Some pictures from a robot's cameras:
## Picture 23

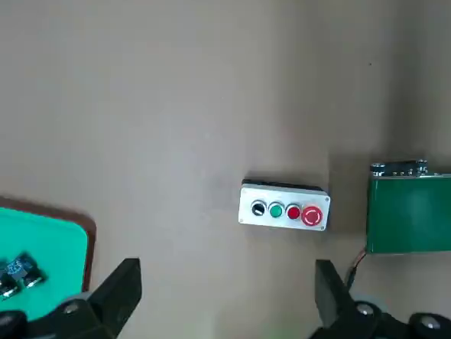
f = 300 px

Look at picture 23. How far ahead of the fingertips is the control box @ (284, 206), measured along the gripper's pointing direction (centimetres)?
39.8
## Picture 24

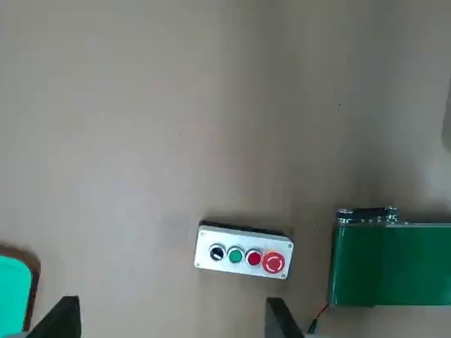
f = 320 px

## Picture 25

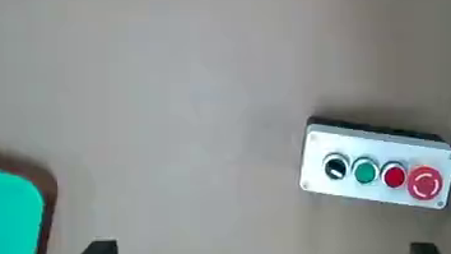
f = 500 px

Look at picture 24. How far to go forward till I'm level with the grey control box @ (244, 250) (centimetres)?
39.6
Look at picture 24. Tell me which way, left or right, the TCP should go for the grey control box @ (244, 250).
right
